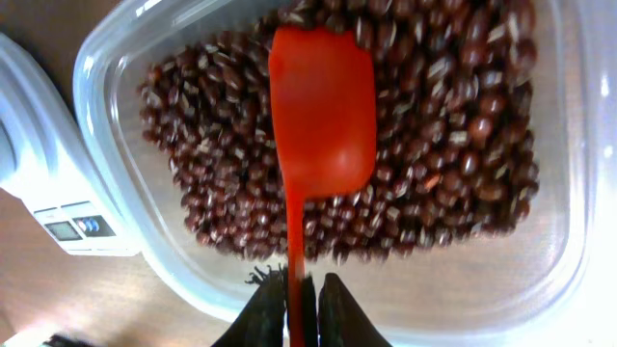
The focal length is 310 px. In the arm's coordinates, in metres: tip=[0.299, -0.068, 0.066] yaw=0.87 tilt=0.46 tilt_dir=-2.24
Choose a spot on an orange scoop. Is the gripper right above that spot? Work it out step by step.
Orange scoop: at (322, 80)
Going straight down, the gripper lands at: (340, 233)
Gap right in the picture ≈ -0.004 m
Gap up in the picture ≈ 0.058 m
Picture right, in the arm's axes = (cos(yaw), sin(yaw)) = (cos(0.87), sin(0.87)) = (0.645, 0.764)
Picture up, in the arm's axes = (-sin(yaw), cos(yaw)) = (-0.764, 0.645)
Move = gap right * picture right + gap up * picture up = -0.004 * (0.645, 0.764) + 0.058 * (-0.764, 0.645) = (-0.047, 0.034) m
New position = tip + move = (0.299, -0.068) + (-0.047, 0.034) = (0.252, -0.034) m
Distance to move = sqrt((-0.047)^2 + 0.034^2) = 0.058 m
Lined up (within 0.02 m)? 0.058 >= 0.02, so no
